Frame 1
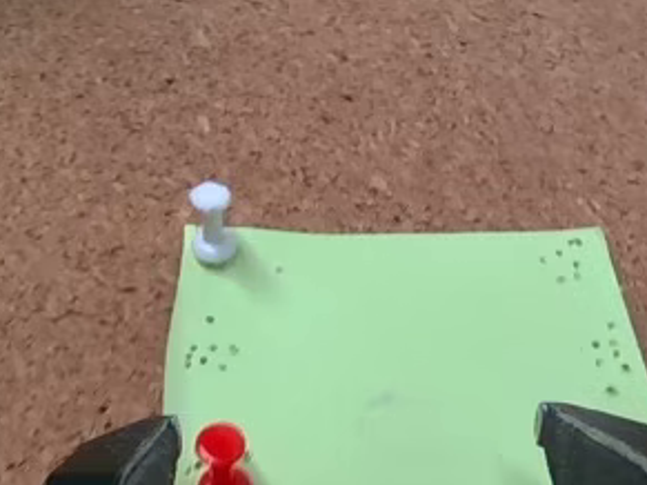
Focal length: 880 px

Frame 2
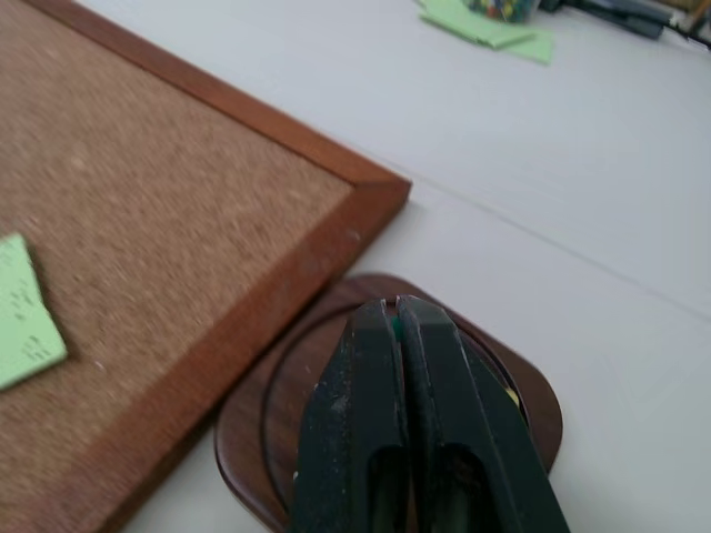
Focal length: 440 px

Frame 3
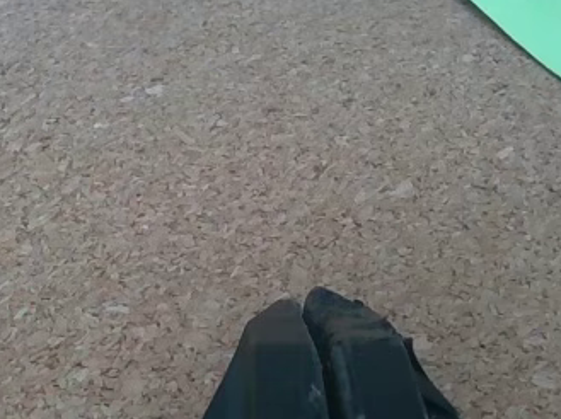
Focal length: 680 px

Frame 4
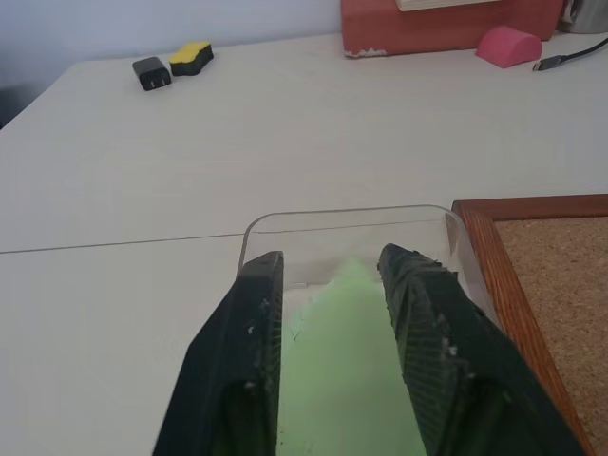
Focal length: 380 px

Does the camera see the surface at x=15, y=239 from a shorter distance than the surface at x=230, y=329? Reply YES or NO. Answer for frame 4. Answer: NO
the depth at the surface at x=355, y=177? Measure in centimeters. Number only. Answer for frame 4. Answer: 30.2
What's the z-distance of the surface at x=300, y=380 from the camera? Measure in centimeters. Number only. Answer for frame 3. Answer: 7.4
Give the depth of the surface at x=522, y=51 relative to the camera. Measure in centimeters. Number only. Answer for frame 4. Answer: 42.3
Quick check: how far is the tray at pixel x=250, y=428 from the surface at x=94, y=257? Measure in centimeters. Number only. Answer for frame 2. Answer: 8.2
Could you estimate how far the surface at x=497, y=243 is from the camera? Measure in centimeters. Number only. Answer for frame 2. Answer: 19.8
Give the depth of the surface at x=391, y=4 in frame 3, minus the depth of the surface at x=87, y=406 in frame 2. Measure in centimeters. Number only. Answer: 6.3
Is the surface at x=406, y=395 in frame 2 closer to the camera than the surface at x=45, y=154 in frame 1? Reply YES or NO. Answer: YES
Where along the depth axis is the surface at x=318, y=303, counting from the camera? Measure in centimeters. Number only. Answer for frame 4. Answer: 16.9
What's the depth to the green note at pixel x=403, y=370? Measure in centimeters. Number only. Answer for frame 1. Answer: 14.3
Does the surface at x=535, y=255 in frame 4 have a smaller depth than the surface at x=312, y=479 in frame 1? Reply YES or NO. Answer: NO
